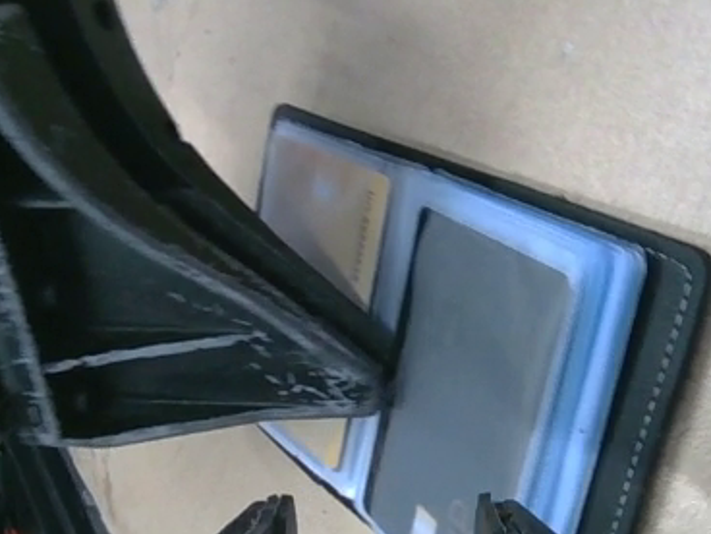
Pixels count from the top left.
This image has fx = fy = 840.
range to the point at (45, 384) (centimetres): 20
measured depth of the point at (178, 113) (centimetres): 33
farther from viewpoint the point at (335, 99) vs the point at (312, 335): point at (335, 99)
spatial distance the point at (178, 113) to the point at (45, 384) (centimetres): 15
sensor-to-point at (232, 296) distance (centimetres): 20
